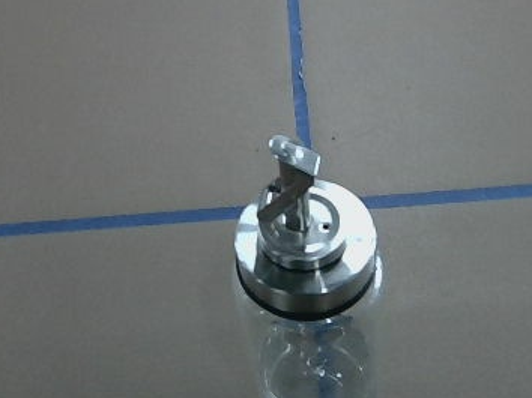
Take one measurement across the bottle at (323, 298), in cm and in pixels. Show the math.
Actual span ≈ 5.4 cm
Endpoints: (238, 298), (379, 298)
Span in the image = 379 - 238 = 141 px
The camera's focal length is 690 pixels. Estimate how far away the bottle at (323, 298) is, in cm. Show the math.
Depth = focal length × actual span / span in the image = 690 × 5.4 / 141 = 26.4 cm
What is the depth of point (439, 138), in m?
0.487
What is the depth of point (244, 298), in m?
0.260
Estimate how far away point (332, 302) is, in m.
0.243
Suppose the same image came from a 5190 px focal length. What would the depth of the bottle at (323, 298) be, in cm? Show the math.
Depth = focal length × actual span / span in the image = 5190 × 5.4 / 141 = 198.8 cm
